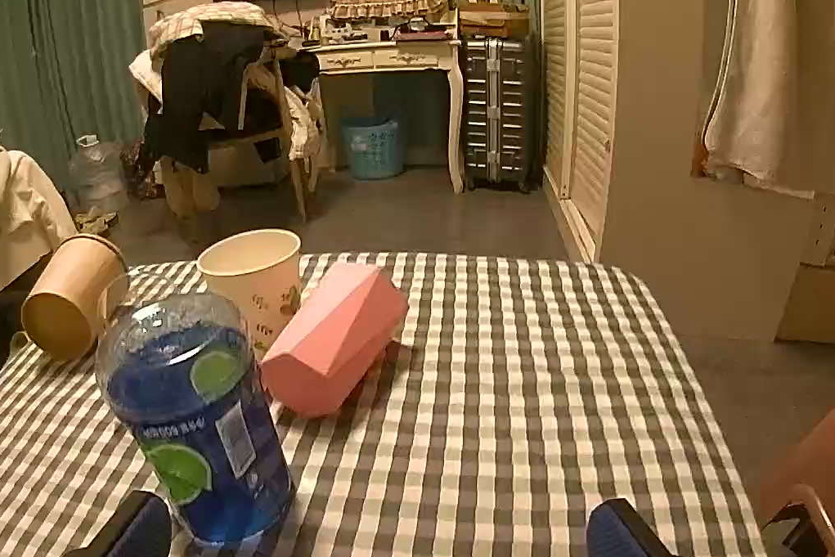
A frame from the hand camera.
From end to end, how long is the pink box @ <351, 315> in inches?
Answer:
~4.2 in.
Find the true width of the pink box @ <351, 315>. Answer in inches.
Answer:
~2.2 in.
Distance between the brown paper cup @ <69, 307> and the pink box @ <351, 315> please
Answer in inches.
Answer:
~9.5 in.
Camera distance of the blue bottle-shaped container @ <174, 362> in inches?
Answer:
~7.3 in.
